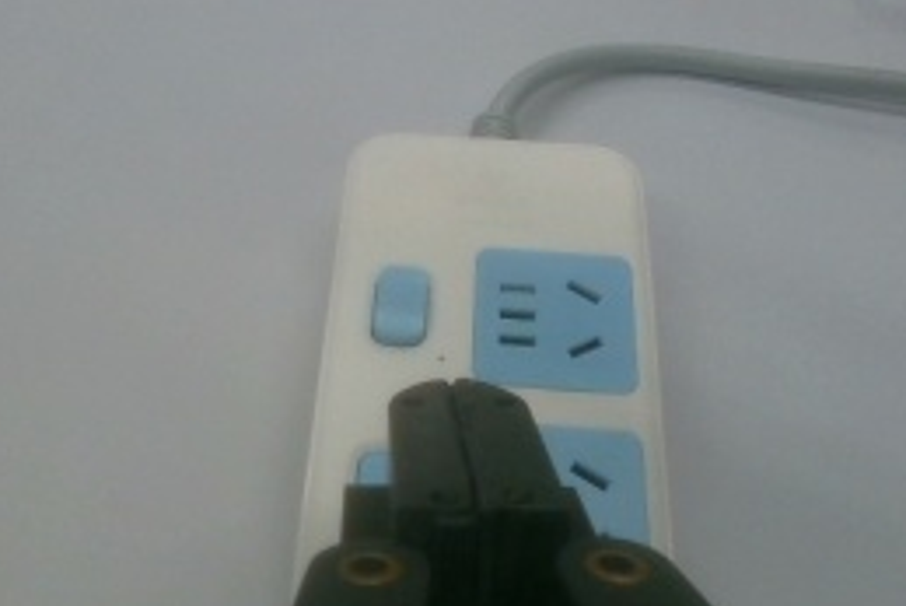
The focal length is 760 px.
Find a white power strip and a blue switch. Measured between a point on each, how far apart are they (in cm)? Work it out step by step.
White power strip: pixel (491, 341), depth ≈ 16.3 cm
Blue switch: pixel (397, 303), depth ≈ 16.6 cm
Difference across the image ≈ 2.2 cm
Depth difference = 16.6 - 16.3 = 0.3 cm
Distance = √(difference across the image² + depth difference²) = √(2.2² + 0.3²) = 2.2 cm
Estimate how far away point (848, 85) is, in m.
0.231
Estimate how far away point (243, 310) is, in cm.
20.0
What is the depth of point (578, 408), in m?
0.156
